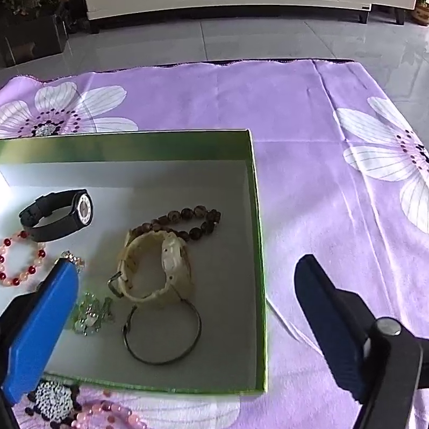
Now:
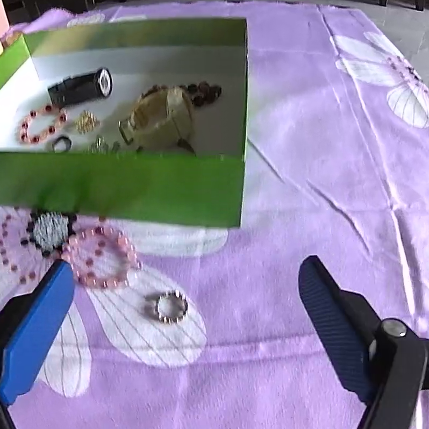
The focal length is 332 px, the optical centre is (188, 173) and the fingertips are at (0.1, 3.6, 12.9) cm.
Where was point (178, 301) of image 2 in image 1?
out of view
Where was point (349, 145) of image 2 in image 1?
[363, 277]
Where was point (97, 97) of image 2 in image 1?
[76, 226]
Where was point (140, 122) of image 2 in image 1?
[131, 270]
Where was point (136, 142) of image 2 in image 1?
[129, 300]
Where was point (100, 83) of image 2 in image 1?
[79, 211]
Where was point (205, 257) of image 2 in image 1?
out of view
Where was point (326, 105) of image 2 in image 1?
[338, 223]
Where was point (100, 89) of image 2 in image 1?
[79, 218]
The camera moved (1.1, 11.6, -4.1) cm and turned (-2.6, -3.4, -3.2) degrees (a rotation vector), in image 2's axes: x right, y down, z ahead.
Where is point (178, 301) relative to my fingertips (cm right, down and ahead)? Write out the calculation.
Match in image 1: out of view, so can't triangulate
Estimated depth: about 20.7 cm
Right of the camera: about -0.6 cm
Down from the camera: about 8.5 cm
From the fingertips = (right, down, depth) - fingertips = (-0.6, 8.5, 20.7) - (0.1, 3.6, 12.9) = (-0.7, 4.9, 7.8) cm
Between the fingers? no
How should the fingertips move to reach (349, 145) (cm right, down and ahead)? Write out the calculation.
Match in image 1: (363, 277)
Lens distortion: too large to triangulate
Estimated depth: about 28.6 cm
Right of the camera: about 15.2 cm
Down from the camera: about -2.7 cm
From the fingertips = (right, down, depth) - fingertips = (15.2, -2.7, 28.6) - (0.1, 3.6, 12.9) = (15.1, -6.3, 15.7) cm
Between the fingers? no
